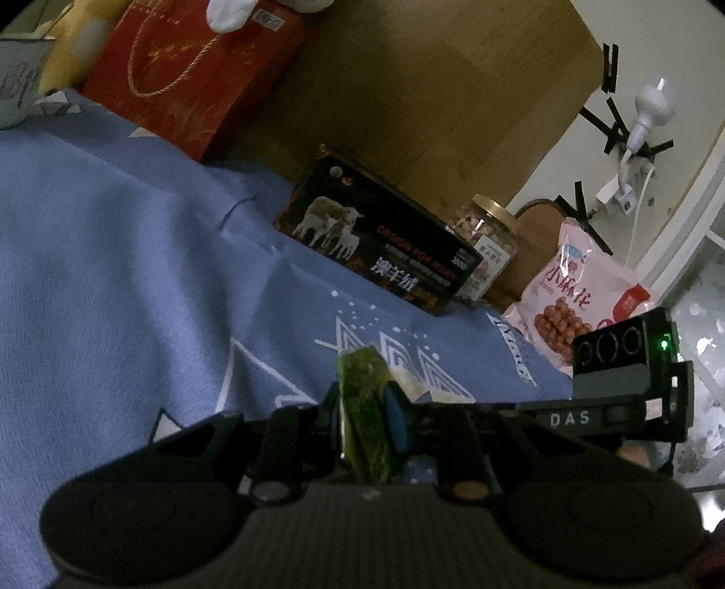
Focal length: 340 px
Estimate depth: point (400,96). A rough figure will do. Say it as you would aloud.
forty centimetres
Depth check: which is nearer the camera, point (404,268) or point (304,549)?
point (304,549)
Tell me how far into the scene point (350,278) sits, measured from the camera. A rough figure will do. Say it as you would aloud.
thirty centimetres
